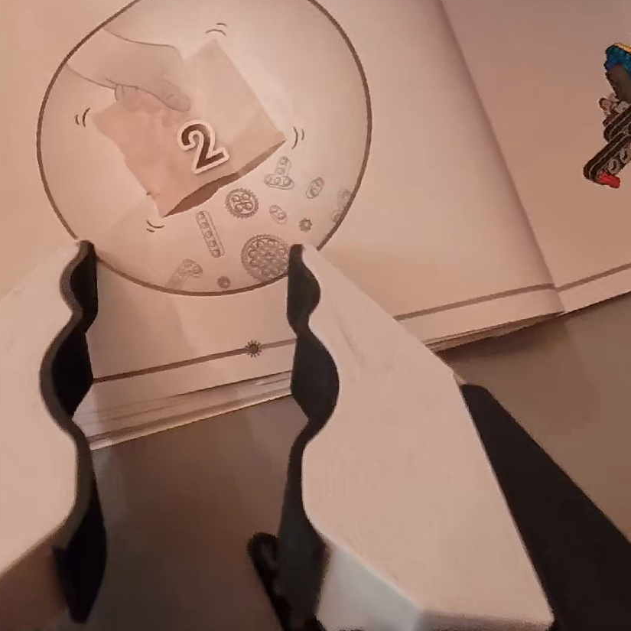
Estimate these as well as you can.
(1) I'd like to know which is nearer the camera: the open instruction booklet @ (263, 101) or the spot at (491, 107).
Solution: The open instruction booklet @ (263, 101).
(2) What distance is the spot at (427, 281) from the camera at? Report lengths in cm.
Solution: Approx. 15.4cm.
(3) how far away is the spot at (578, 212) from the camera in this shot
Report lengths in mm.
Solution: Approx. 189mm.
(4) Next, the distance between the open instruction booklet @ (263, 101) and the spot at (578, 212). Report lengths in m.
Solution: Approx. 0.094m.
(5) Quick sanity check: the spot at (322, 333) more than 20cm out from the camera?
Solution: No.
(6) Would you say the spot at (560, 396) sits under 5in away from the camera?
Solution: No.
